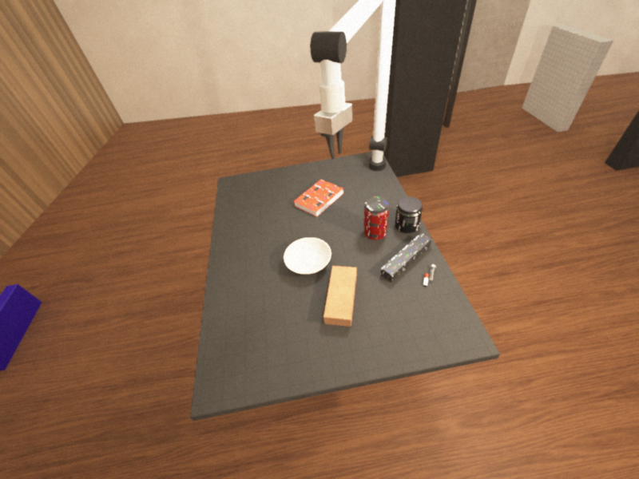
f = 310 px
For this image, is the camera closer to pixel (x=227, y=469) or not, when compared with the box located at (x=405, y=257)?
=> no
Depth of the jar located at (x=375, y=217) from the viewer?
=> 101.5 cm.
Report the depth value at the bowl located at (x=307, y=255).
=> 107.2 cm from the camera.
